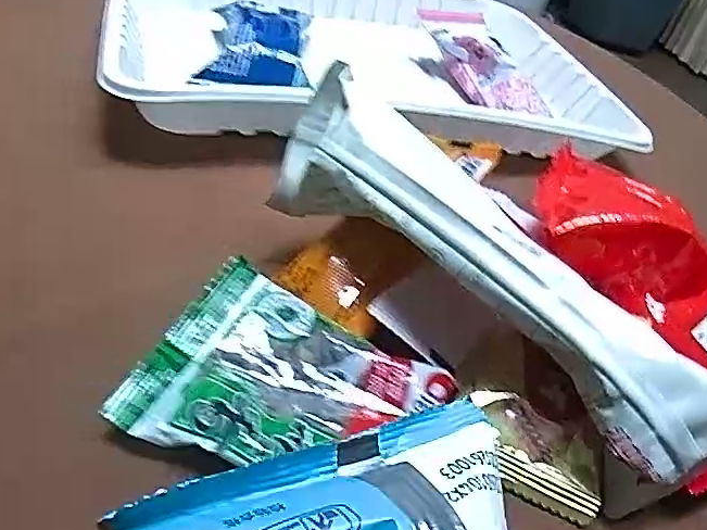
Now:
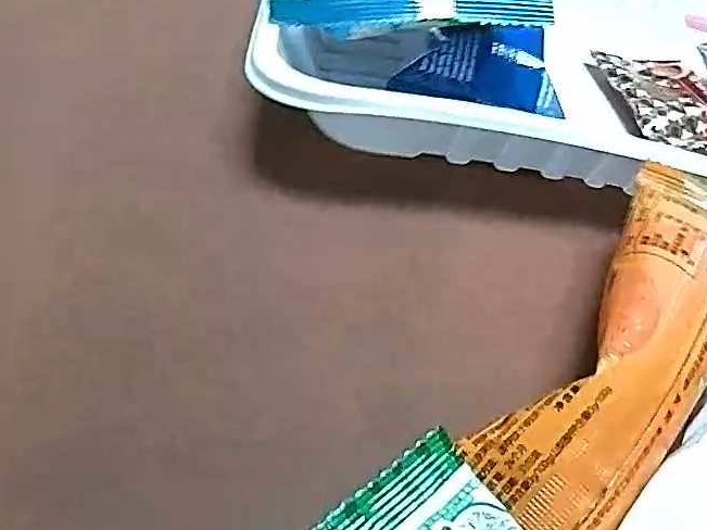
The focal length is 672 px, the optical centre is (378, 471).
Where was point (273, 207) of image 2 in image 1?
[121, 174]
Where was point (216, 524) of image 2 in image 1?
[110, 347]
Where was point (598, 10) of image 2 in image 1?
[352, 18]
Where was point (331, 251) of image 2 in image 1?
[165, 194]
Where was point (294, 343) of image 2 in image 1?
[147, 246]
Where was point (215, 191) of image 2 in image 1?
[79, 169]
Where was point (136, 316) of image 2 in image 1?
[37, 245]
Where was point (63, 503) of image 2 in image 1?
[3, 353]
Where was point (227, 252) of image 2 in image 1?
[94, 202]
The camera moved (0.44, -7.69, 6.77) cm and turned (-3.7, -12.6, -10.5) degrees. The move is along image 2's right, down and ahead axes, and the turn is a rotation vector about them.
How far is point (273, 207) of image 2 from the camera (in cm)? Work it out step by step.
Same point in image 1: (121, 174)
Lens distortion: too large to triangulate
Depth by eye ≈ 19.3 cm
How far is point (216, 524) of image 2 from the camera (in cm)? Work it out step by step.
Same point in image 1: (110, 347)
Lens distortion: too large to triangulate
Depth by eye ≈ 14.7 cm
